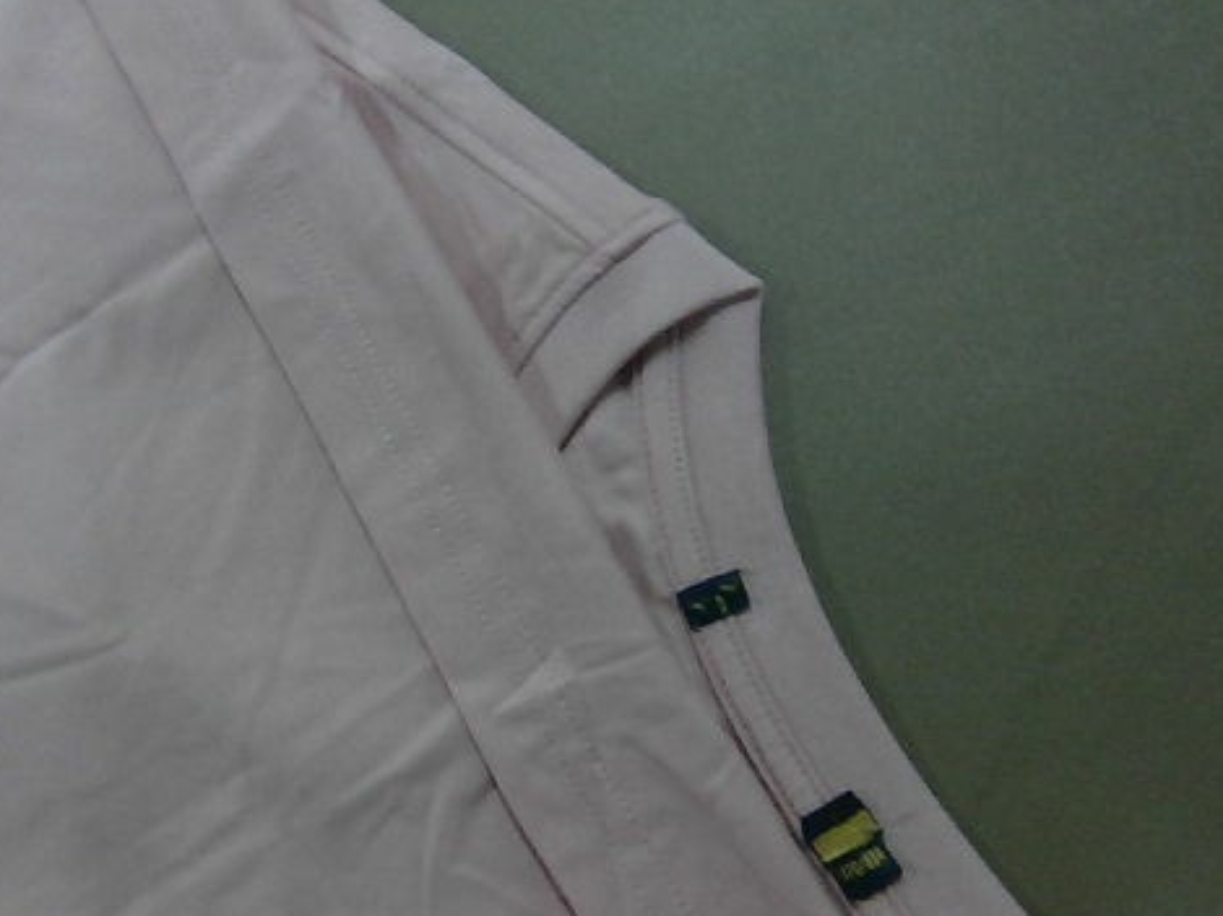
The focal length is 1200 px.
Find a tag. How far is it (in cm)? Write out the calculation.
Position in the image: (841, 831)
Edges: (826, 808), (881, 890)
Apparent span = sqrt((881 - 826)**2 + (890 - 808)**2) = 99 px
Actual span ~ 1.7 cm
Depth = focal length * actual span / apparent span = 1200 * 1.7 / 99 = 20.6 cm
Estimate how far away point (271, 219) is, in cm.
25.6
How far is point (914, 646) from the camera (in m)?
0.221
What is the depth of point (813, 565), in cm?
22.6
